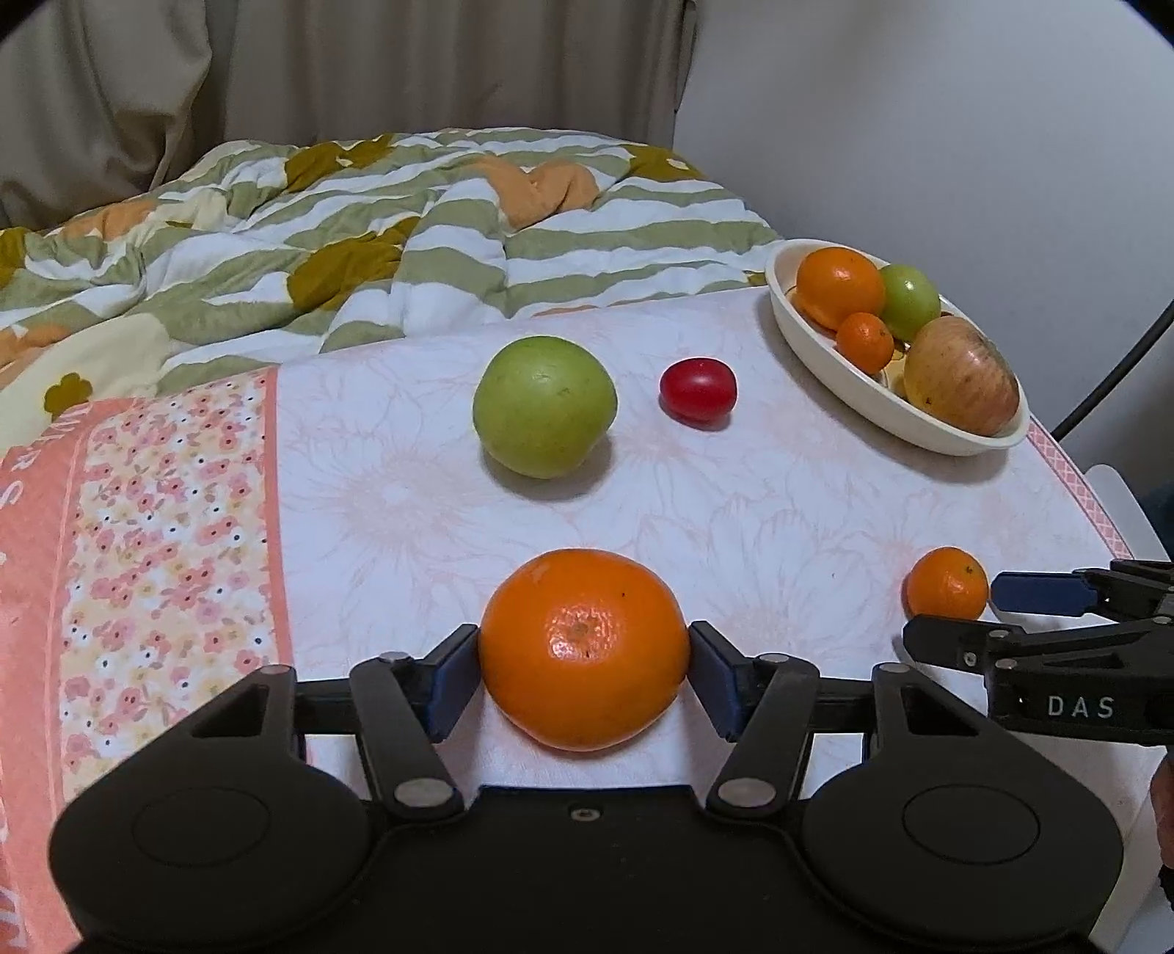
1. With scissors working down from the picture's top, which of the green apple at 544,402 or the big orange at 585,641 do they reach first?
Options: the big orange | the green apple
the green apple
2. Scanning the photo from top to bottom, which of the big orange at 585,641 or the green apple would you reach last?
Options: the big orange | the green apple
the big orange
